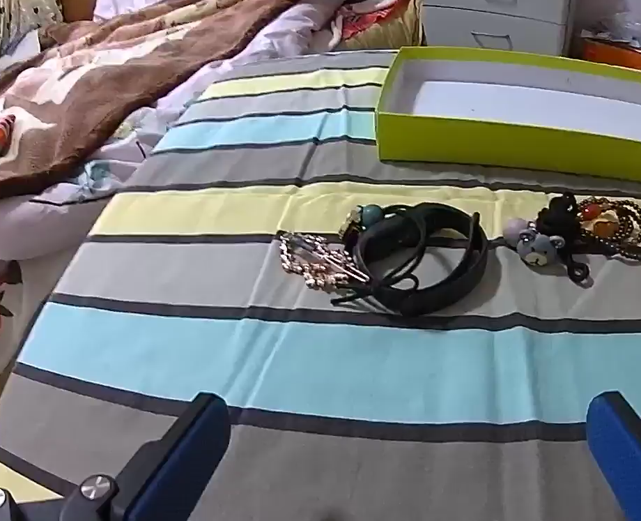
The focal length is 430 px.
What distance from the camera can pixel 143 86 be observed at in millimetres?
630

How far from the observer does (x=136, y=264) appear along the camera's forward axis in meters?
0.24

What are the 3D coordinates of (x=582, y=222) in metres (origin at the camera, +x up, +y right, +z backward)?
(0.022, 0.142, -0.203)

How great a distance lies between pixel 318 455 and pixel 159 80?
2.214ft

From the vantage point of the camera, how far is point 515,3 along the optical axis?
84.3 centimetres

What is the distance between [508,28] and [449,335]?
1.04 meters

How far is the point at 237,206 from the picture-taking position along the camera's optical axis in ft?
0.87

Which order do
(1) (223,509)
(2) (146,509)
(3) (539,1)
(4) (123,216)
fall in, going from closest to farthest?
(2) (146,509) < (1) (223,509) < (4) (123,216) < (3) (539,1)

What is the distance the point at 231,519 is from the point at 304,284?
0.11 m

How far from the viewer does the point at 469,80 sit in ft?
1.15

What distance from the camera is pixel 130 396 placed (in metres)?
0.18

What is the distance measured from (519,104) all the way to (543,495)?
30.1 cm

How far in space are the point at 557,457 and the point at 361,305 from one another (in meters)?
0.11

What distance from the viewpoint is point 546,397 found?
14.5 centimetres

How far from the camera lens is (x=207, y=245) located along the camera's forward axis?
24.4cm

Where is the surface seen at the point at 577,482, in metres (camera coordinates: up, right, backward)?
(-0.080, 0.088, -0.117)

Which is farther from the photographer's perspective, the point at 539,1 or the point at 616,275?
the point at 539,1

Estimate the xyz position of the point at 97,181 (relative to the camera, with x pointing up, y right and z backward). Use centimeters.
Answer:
(10.1, -29.5, -49.9)

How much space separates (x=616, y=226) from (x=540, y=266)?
0.06 m

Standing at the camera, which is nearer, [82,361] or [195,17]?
[82,361]

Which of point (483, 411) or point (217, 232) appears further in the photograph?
point (217, 232)

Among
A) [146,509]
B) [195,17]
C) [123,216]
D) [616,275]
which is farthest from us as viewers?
[195,17]

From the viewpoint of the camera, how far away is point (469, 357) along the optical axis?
16.6 centimetres
